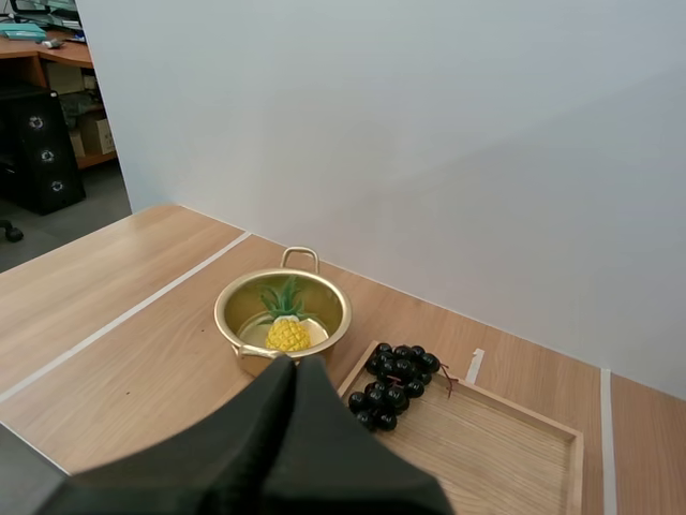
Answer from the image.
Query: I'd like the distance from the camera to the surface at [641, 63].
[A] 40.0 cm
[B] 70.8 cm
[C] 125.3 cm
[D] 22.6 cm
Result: A
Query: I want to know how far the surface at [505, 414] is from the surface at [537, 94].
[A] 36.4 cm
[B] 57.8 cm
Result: A
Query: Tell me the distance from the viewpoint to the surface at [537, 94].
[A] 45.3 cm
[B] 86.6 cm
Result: A
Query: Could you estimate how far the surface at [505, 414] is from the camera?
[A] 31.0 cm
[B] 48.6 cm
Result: B
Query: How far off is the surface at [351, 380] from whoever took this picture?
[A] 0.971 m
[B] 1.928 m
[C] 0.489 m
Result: C
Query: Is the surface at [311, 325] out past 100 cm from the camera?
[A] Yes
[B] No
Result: B
